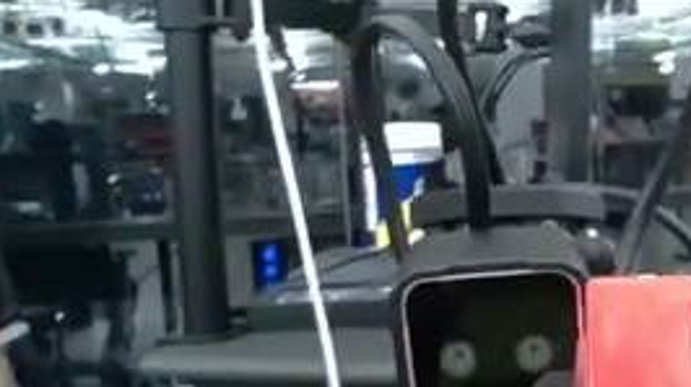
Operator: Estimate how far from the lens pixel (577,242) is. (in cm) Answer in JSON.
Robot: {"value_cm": 21.1}
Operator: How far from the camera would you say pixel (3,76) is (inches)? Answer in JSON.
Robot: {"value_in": 132.8}
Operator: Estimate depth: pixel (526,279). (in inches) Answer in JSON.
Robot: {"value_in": 7.8}
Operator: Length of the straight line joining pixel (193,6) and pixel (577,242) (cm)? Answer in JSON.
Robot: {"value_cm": 74.5}
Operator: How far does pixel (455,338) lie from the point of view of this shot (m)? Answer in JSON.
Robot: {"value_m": 0.202}
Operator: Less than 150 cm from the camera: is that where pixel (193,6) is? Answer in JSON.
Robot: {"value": true}
